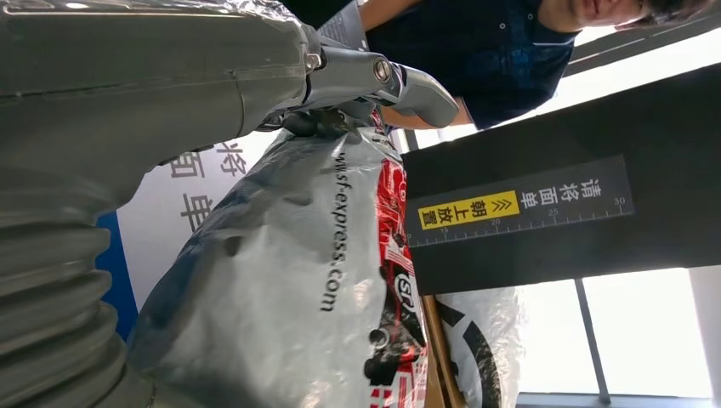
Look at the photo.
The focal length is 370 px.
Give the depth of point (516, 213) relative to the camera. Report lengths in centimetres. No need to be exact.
31 cm
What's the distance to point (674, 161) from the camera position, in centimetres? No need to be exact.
26 cm
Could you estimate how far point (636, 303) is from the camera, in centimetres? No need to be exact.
205 cm
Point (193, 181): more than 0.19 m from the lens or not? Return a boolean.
True
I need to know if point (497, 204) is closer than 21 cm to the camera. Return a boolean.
False
